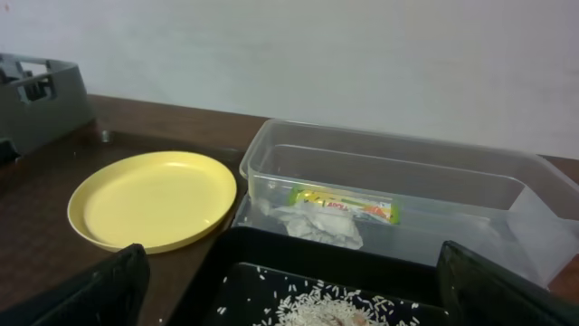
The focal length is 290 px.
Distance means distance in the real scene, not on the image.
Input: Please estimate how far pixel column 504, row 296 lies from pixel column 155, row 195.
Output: 14.8 inches.
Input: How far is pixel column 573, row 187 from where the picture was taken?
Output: 11.0 inches.
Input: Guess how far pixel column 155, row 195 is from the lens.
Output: 14.7 inches.
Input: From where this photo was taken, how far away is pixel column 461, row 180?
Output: 14.3 inches.
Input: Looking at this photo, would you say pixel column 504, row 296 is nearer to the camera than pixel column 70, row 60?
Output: Yes.
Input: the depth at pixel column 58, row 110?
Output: 19.0 inches.
